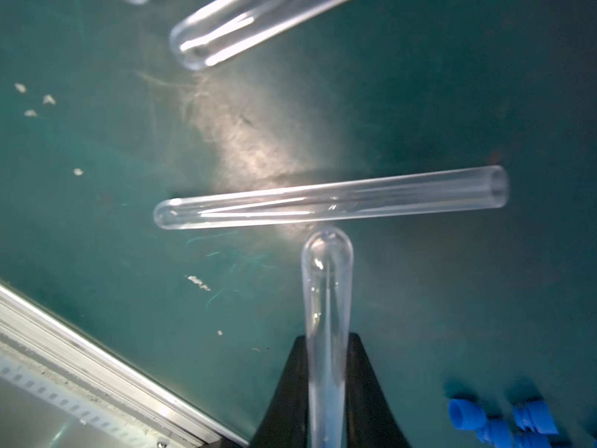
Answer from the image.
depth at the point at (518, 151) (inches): 3.5
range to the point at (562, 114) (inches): 3.2
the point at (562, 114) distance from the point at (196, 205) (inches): 6.2
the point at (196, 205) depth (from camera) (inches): 5.2
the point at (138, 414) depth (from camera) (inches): 10.4
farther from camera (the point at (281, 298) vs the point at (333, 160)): point at (281, 298)
